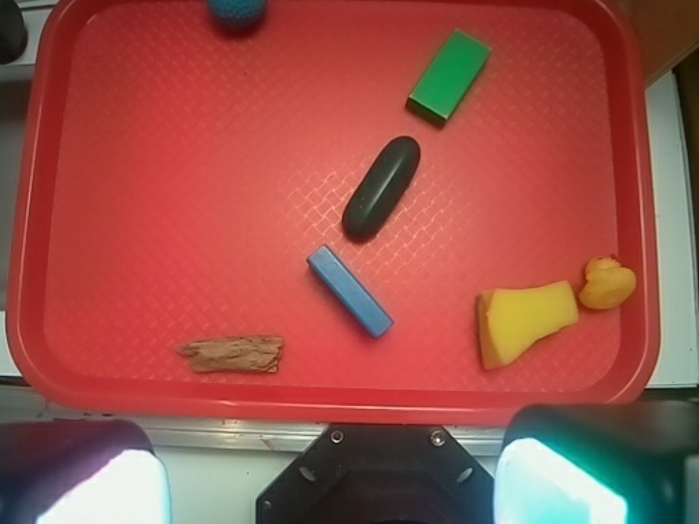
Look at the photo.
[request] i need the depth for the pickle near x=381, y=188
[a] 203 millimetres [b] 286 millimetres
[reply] b
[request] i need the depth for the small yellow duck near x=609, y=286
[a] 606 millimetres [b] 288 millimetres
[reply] b
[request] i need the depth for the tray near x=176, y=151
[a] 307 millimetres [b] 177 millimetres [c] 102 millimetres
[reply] a
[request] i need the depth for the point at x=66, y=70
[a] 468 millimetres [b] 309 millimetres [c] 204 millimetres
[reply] b
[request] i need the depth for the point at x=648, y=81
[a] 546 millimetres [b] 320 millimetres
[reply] b
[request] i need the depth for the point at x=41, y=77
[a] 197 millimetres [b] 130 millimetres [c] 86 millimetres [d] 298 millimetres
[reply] d
